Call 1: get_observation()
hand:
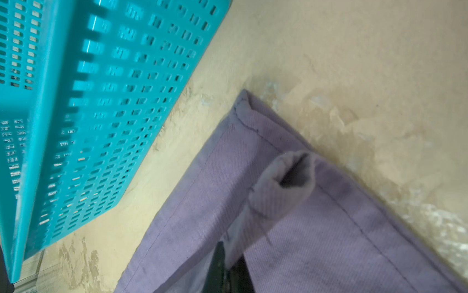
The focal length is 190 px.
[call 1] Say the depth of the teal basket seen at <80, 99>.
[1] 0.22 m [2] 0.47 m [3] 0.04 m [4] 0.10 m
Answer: 4
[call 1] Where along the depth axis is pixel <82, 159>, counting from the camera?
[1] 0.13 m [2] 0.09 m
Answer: 1
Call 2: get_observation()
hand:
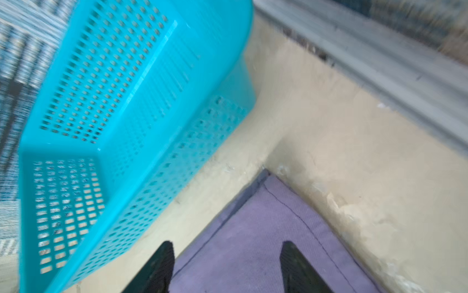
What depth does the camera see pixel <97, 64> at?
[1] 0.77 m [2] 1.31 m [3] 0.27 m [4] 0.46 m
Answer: 3
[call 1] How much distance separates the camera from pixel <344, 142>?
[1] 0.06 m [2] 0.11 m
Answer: 2
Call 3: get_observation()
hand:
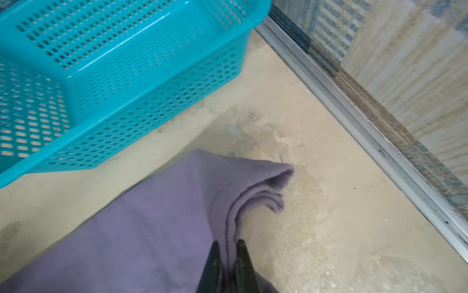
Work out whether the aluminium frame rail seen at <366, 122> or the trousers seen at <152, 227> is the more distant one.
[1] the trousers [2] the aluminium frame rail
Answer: 2
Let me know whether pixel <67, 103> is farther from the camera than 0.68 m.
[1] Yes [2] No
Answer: 2
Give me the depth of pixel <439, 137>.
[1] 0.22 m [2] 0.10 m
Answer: 1
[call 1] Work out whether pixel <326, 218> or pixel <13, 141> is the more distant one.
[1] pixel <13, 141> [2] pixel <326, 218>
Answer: 1
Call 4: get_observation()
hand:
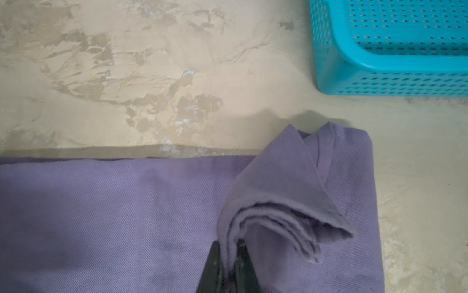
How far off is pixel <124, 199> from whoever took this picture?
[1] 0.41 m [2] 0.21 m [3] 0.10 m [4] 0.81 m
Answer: 2
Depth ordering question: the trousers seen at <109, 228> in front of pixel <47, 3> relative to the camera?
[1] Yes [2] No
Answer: 1
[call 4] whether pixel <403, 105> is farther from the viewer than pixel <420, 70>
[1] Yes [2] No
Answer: 1
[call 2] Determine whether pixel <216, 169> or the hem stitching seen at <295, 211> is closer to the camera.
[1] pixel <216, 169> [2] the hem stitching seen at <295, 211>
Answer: 2
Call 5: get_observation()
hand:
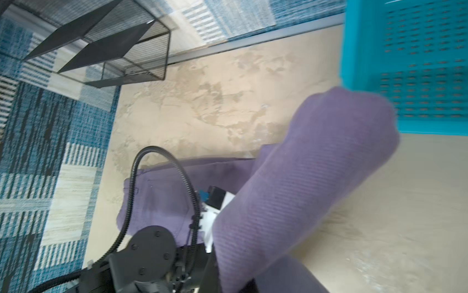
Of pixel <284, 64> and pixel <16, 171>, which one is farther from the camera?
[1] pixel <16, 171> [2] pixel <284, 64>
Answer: 1
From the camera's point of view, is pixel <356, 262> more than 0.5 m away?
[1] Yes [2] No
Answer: 2
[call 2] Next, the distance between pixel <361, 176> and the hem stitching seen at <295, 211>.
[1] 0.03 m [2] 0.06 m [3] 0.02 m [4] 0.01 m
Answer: 2
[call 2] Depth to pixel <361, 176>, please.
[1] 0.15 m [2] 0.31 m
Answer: 1
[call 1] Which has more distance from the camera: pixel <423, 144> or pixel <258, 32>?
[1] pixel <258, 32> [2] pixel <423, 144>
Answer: 1
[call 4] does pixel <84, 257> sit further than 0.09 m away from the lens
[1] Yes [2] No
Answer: 1
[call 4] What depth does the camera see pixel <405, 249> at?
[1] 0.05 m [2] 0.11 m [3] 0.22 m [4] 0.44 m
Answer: 3
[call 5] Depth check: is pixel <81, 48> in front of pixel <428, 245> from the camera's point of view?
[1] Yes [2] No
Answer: 2
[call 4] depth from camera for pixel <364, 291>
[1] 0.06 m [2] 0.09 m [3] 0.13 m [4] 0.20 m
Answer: 4
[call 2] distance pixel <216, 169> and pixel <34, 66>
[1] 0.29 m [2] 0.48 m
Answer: 1
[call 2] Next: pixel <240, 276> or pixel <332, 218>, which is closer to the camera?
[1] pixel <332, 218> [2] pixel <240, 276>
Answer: 1
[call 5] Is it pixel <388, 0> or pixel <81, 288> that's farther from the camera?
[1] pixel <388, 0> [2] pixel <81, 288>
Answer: 1
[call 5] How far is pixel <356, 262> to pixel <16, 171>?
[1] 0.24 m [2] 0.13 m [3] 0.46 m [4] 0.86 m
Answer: 4
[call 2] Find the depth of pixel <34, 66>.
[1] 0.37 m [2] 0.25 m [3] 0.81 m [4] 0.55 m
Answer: 2
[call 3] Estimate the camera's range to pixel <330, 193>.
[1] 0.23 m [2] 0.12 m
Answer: 1
